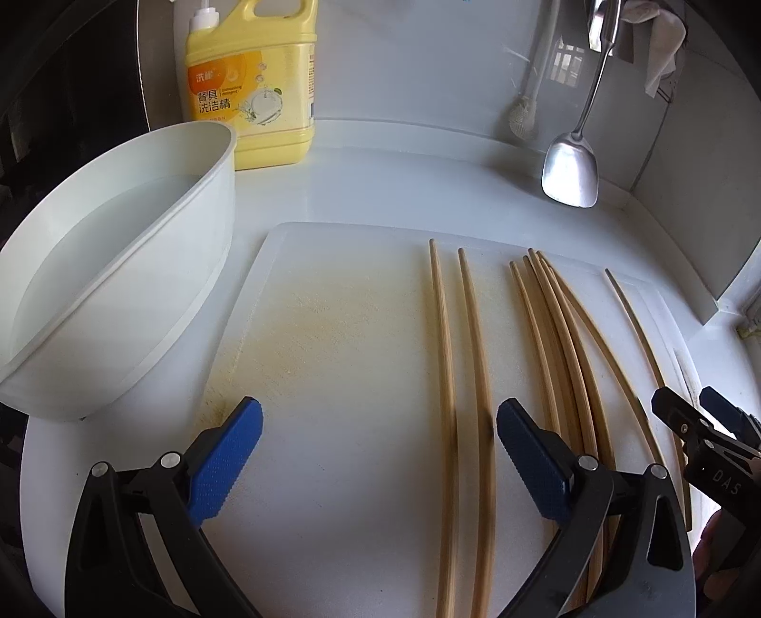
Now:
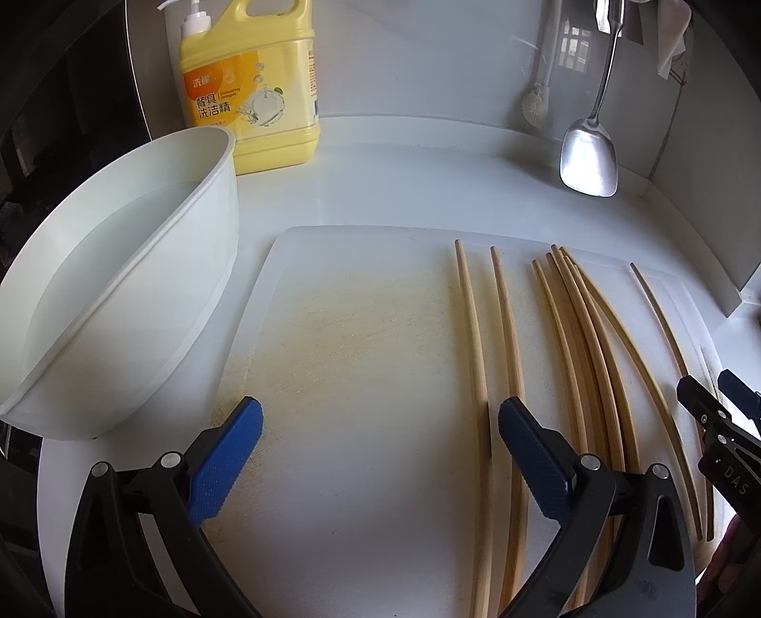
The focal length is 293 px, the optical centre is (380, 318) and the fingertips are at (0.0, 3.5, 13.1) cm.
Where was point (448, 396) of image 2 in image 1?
[420, 387]
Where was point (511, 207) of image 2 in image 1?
[491, 213]
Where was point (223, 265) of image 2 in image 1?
[219, 253]
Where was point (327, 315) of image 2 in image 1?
[314, 304]
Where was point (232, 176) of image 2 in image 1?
[232, 170]
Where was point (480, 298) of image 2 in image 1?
[450, 292]
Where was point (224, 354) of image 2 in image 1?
[217, 337]
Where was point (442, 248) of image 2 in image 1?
[418, 247]
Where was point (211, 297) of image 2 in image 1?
[206, 283]
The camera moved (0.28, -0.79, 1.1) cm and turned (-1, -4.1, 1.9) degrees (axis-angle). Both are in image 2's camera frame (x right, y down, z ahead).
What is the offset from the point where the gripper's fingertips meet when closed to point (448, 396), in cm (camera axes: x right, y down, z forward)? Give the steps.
In image 1: (420, 387)
Lens distortion: too large to triangulate
Depth ≈ 12.0 cm
Right of the camera ≈ 2.9 cm
Down from the camera ≈ 3.3 cm
Offset = (right, down, depth) − fingertips = (2.9, 3.3, 12.0) − (0.0, 3.5, 13.1) = (2.9, -0.2, -1.1) cm
Between the fingers? maybe
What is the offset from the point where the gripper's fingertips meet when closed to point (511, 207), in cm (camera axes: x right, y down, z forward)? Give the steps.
In image 1: (491, 213)
Lens distortion: too large to triangulate
Depth ≈ 23.2 cm
Right of the camera ≈ 11.7 cm
Down from the camera ≈ -10.0 cm
Offset = (right, down, depth) − fingertips = (11.7, -10.0, 23.2) − (0.0, 3.5, 13.1) = (11.7, -13.5, 10.1) cm
Between the fingers? no
